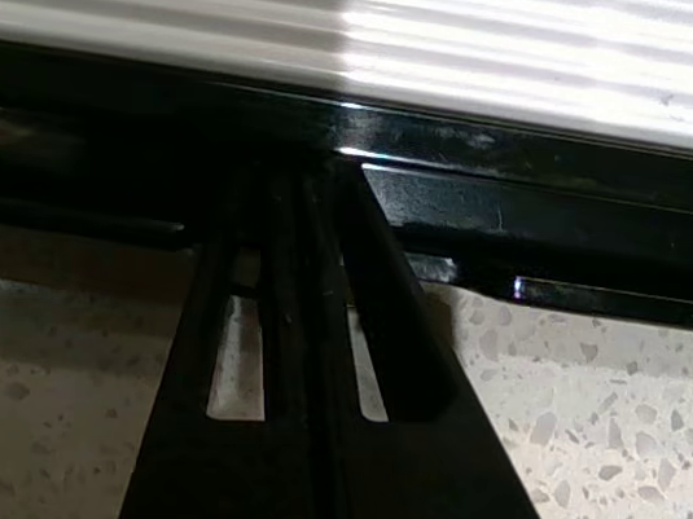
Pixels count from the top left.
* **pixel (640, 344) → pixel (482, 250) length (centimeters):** 7.6
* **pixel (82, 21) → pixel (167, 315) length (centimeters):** 8.3
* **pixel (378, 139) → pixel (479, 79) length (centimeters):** 1.5
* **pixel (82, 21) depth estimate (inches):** 4.0
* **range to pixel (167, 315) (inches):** 6.8
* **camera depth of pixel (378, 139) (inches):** 4.3
